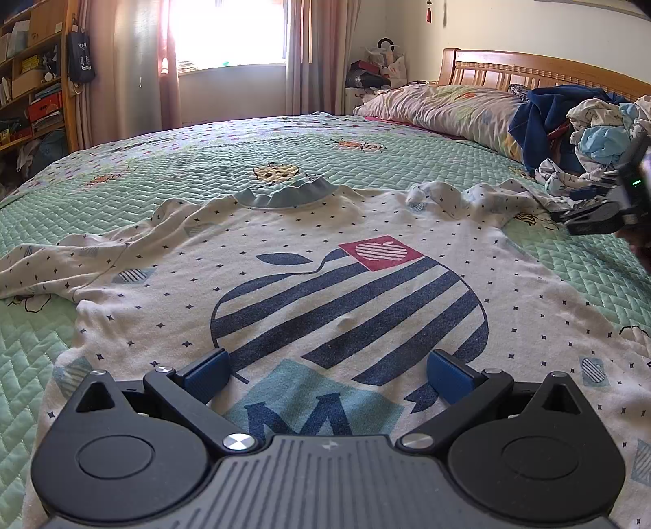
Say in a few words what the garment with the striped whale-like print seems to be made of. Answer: Soft knitted fabric, likely cotton
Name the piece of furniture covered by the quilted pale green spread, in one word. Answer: Bed
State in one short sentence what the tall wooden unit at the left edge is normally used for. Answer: It is used for storing and displaying books and other items.
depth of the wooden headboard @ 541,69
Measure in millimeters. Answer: about 898 mm
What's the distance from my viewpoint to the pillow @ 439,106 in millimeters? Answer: about 1014 mm
